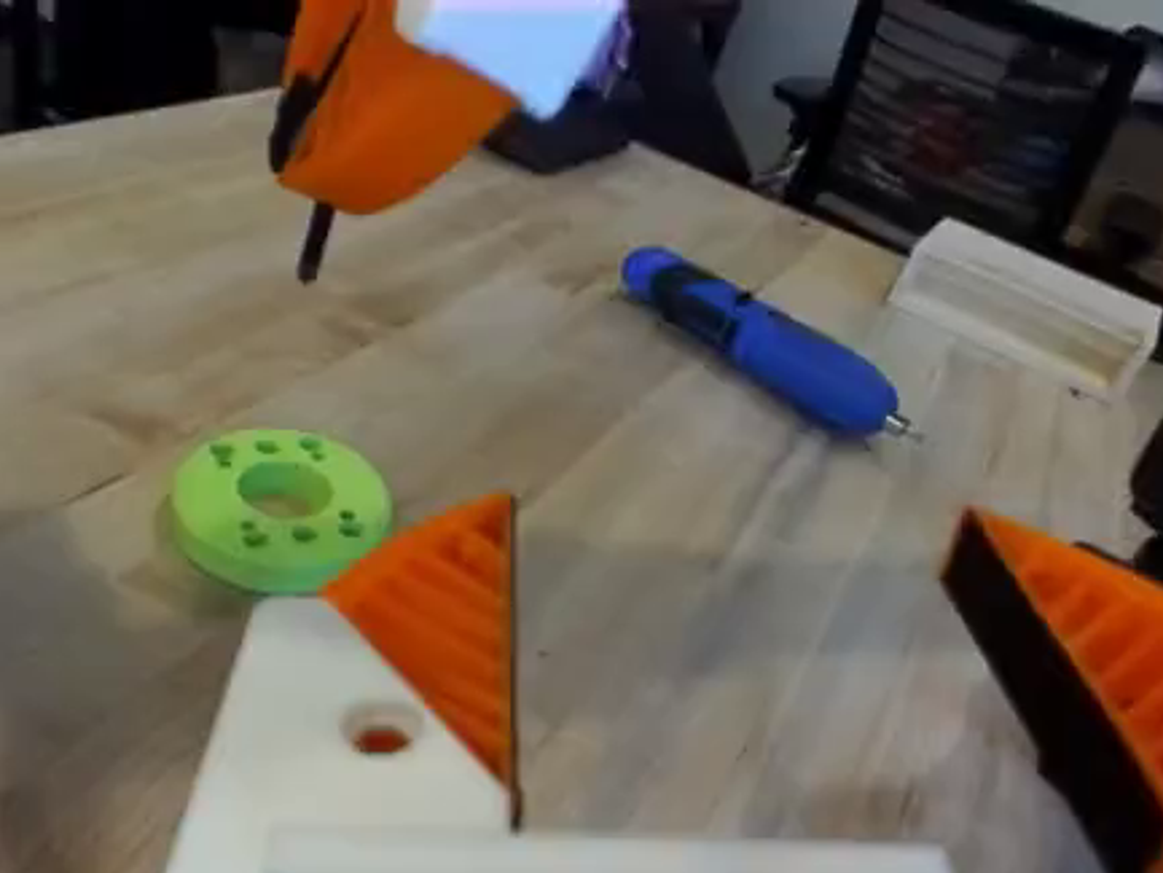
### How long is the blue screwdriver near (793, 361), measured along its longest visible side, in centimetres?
21 cm

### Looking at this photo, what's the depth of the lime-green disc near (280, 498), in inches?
17 in

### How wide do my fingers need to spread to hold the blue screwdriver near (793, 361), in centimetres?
4 cm

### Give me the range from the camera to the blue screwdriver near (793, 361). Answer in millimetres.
593 mm

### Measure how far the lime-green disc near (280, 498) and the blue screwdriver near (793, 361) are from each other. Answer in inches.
13 in

